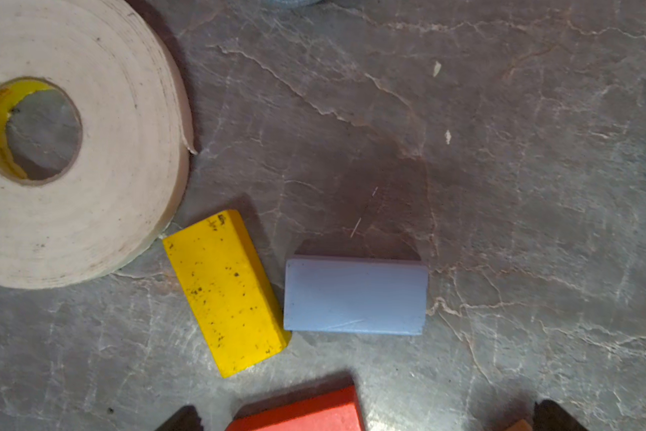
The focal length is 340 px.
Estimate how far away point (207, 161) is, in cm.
15.2
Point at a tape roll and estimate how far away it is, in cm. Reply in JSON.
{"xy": [20, 30], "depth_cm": 13.7}
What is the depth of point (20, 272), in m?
0.141
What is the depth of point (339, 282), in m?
0.141
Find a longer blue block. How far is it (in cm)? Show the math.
Location: (343, 295)
Endpoints: (285, 292), (426, 298)
Size in the image = √((426 - 285)² + (298 - 292)²) = 141 px
Real size ≈ 5.9 cm
Depth = focal length · real size / size in the image = 340 · 5.9 / 141 = 14.2 cm
